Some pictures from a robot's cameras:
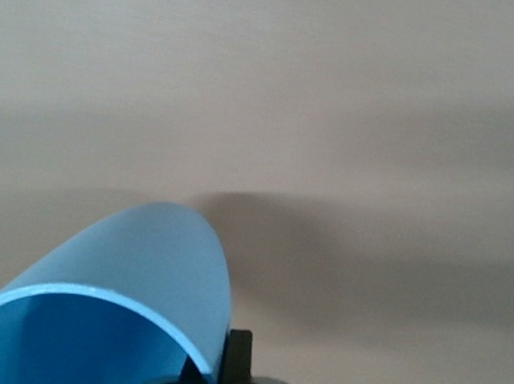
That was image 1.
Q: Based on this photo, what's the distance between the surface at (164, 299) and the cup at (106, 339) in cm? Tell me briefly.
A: Somewhere around 8.2 centimeters.
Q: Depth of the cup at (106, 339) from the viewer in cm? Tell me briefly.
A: 19.3 centimeters.
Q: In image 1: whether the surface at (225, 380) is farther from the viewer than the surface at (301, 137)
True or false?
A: false
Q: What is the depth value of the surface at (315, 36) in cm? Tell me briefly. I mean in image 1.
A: 22.7 centimeters, roughly.
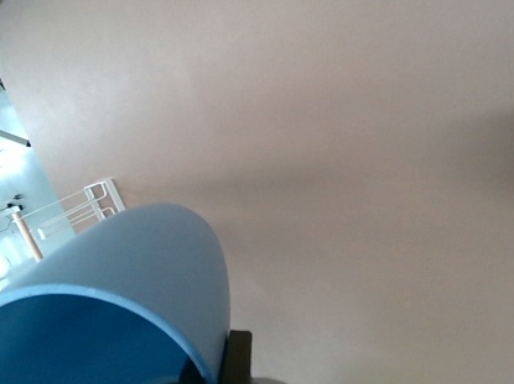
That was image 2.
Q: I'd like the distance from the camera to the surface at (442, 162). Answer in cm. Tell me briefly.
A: Somewhere near 41.3 centimeters.
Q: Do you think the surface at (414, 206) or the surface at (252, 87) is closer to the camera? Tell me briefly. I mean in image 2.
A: The surface at (414, 206) is closer.
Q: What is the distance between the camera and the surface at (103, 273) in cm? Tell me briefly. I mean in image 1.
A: Its depth is about 12.5 centimeters.
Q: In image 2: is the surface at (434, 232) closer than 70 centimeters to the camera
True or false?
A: true
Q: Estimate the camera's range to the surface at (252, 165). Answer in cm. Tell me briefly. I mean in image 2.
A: Estimated at 60.8 centimeters.
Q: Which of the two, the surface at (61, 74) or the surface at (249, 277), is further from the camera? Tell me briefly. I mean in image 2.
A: The surface at (61, 74), I'd say.
